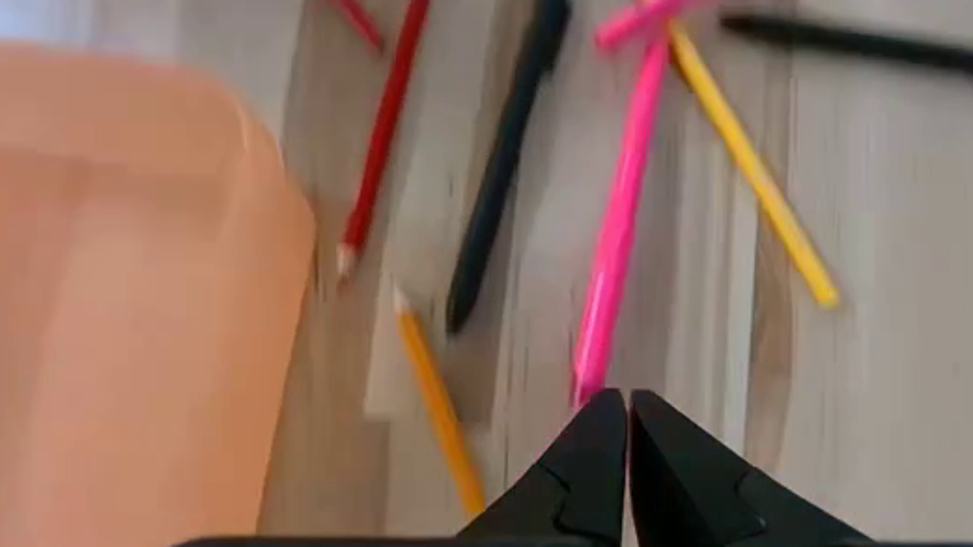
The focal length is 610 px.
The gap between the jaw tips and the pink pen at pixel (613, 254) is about 11.2 centimetres.
